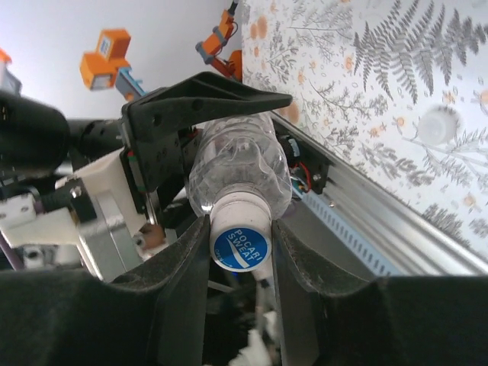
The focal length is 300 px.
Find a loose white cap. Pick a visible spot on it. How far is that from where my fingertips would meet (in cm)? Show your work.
Where the fingertips would meet: at (241, 220), depth ≈ 14.9 cm
Loose white cap: at (438, 126), depth ≈ 29.3 cm
Forward = object depth − fingertip depth = 29.3 − 14.9 = 14.4 cm
Right of the fingertips ≈ 19.3 cm
Down from the fingertips ≈ -7.4 cm
Straight-line distance = √(forward² + right² + down²) = √(14.4² + 19.3² + (-7.4)²) = 25.2 cm
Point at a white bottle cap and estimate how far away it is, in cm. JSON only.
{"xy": [241, 242], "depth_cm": 13.6}
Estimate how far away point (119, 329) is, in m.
0.047
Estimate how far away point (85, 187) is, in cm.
16.7
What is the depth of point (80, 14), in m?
0.583
